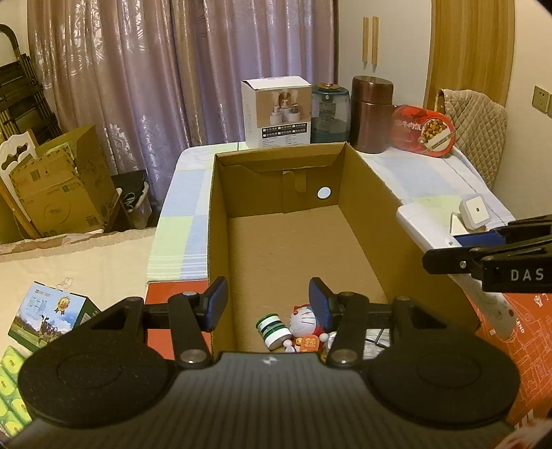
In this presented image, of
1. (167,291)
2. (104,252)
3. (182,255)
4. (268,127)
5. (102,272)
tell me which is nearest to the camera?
(167,291)

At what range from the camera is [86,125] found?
2.800 ft

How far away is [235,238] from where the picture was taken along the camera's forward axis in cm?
41.6

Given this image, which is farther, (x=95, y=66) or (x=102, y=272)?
(x=95, y=66)

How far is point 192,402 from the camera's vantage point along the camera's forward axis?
1.70 inches

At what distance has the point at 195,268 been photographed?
373 mm

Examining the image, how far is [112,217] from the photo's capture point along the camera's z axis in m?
1.044

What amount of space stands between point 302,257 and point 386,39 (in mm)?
927

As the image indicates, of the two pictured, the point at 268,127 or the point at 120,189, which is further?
the point at 120,189

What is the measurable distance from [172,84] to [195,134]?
334 millimetres

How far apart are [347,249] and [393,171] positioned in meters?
0.289

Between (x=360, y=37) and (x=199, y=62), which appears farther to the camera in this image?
(x=199, y=62)

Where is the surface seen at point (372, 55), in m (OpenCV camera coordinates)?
(0.429, -0.692, 0.865)

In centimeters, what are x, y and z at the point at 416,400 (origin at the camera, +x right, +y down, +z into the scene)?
(3.2, 4.0, 3.9)

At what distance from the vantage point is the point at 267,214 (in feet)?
1.491

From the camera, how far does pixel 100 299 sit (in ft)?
2.033

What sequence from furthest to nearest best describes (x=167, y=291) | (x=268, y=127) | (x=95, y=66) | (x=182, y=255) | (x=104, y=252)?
(x=95, y=66)
(x=104, y=252)
(x=268, y=127)
(x=182, y=255)
(x=167, y=291)

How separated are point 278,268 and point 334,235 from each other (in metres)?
0.113

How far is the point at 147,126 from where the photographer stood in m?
1.367

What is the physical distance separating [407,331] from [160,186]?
1768mm

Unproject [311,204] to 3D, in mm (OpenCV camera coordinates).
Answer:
(74, -27, 456)

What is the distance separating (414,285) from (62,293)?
2.452ft

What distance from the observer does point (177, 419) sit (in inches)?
1.50
